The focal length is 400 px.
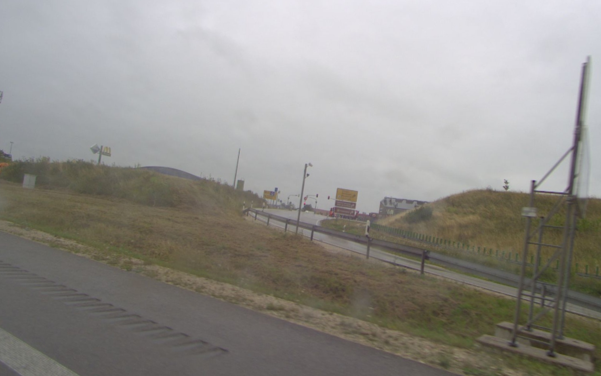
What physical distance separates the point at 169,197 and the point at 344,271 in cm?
2231

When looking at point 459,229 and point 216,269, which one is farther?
point 459,229

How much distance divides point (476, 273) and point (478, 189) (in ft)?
223

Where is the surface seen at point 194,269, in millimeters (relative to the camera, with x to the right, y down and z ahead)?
(-2812, 2079, 10699)

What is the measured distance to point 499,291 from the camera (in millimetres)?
10972

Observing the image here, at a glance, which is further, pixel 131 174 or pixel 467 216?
pixel 467 216

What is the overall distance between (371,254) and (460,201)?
5750cm

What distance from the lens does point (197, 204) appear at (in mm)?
31110

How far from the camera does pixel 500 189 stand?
7009 cm

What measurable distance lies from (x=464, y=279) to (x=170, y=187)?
26.3 m

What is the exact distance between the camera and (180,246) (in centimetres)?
1257

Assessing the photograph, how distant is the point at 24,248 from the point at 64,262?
60.9 inches

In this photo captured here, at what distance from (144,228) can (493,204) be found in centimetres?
6290

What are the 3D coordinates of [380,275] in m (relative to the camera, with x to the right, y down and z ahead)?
(2.24, 2.34, 10.88)

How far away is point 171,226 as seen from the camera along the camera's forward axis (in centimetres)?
1500

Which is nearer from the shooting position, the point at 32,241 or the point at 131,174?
the point at 32,241

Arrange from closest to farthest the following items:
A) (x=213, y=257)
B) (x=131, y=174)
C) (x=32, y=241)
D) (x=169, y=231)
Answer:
(x=32, y=241) → (x=213, y=257) → (x=169, y=231) → (x=131, y=174)

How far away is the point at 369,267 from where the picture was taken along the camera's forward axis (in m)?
12.7

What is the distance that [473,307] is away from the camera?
813cm

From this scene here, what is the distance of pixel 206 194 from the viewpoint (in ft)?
116

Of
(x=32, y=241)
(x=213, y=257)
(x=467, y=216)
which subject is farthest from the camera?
(x=467, y=216)

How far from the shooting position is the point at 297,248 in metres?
15.5

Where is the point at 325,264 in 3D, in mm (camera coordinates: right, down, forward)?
(785, 2254, 12108)
